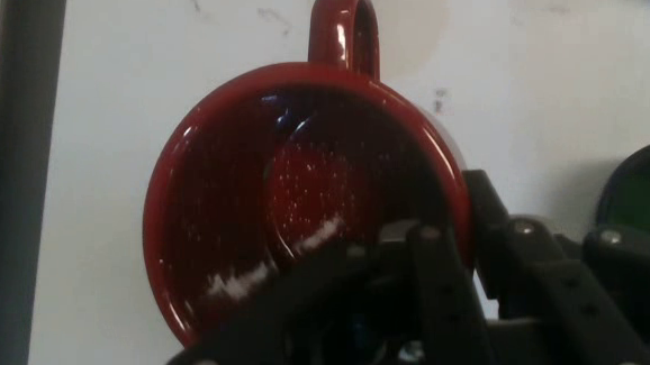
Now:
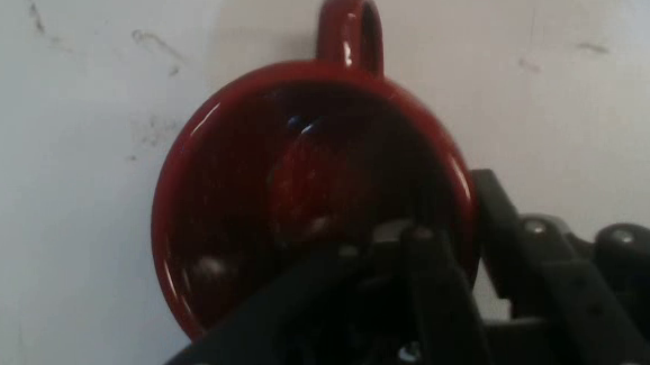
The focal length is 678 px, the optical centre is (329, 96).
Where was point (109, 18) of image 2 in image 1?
[242, 1]
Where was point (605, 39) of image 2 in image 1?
[565, 5]
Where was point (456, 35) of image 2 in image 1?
[469, 5]
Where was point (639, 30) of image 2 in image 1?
out of view
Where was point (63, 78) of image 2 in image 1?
[212, 40]
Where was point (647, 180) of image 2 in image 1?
[592, 93]
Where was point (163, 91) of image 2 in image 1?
[278, 47]
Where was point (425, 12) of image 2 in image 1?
out of view
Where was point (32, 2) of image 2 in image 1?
out of view
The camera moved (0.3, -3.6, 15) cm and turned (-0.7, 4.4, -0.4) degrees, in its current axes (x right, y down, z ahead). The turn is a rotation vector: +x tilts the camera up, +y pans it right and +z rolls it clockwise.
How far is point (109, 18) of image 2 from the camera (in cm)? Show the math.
Match in image 1: (242, 1)
Lens distortion: small
With the camera's turn undone = (242, 1) rotated by (0.7, -4.4, 0.4) degrees = (189, -10)
Parallax in x = 189 - 109 = 80 px
Pixels from centre = 189 - 329 = -140 px
Depth = (focal length · move right - pixels from centre · move ahead) / parallax = (678 · 0.3 - (-140) · 15) / 80 = (203.4 - (-2100)) / 80 = 2303.4 / 80 = 28.8 cm
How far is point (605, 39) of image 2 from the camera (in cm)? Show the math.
Match in image 1: (565, 5)
Lens distortion: small
With the camera's turn undone = (565, 5) rotated by (0.7, -4.4, 0.4) degrees = (509, 0)
Parallax in x = 509 - 605 = -96 px
Pixels from centre = 509 - 329 = 180 px
Depth = (focal length · move right - pixels from centre · move ahead) / parallax = (678 · 0.3 - 180 · 15) / (-96) = (203.4 - 2700) / (-96) = -2496.6 / (-96) = 26.0 cm
